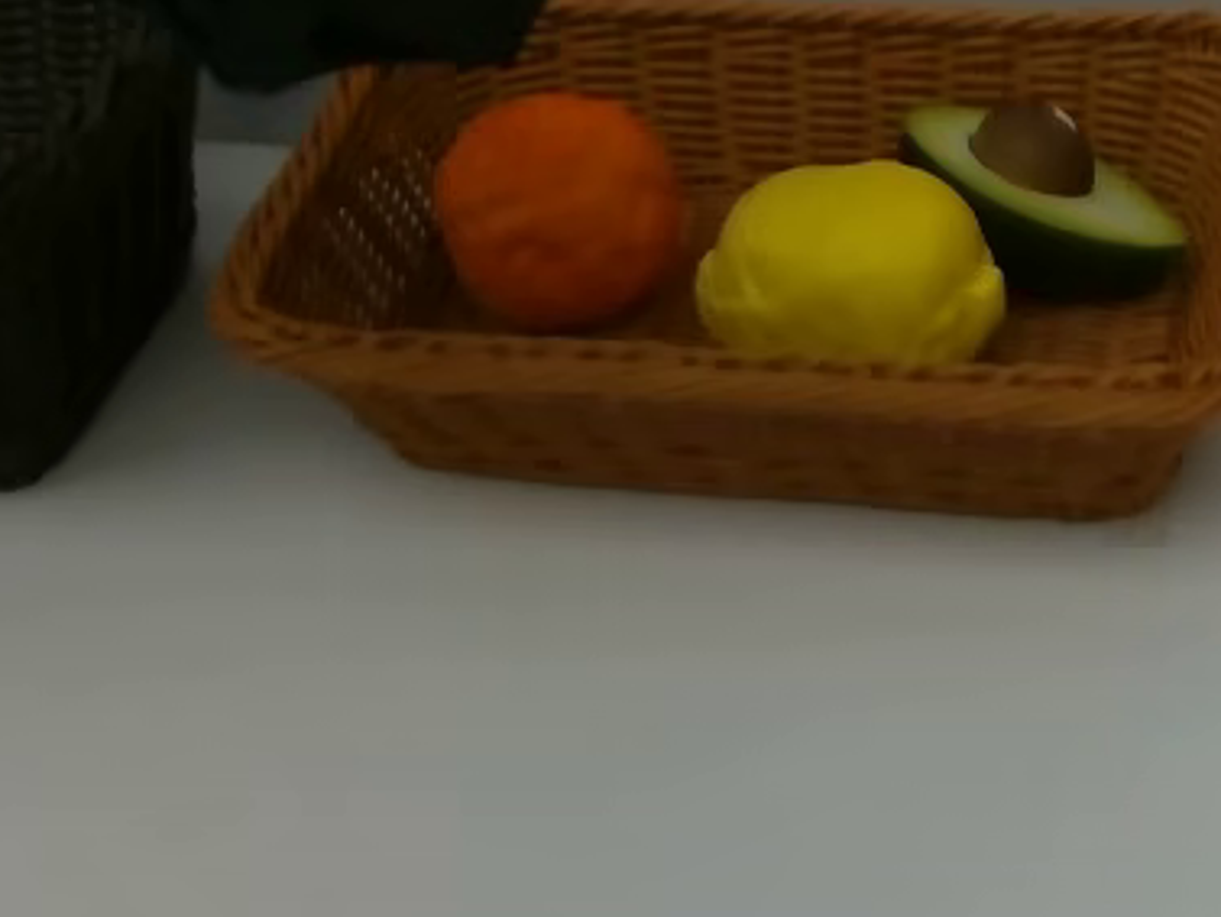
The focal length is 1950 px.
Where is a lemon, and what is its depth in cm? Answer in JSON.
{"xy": [846, 264], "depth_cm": 53.0}
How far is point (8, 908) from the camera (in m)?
0.478
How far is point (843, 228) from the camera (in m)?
0.534
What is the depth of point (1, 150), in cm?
66.5
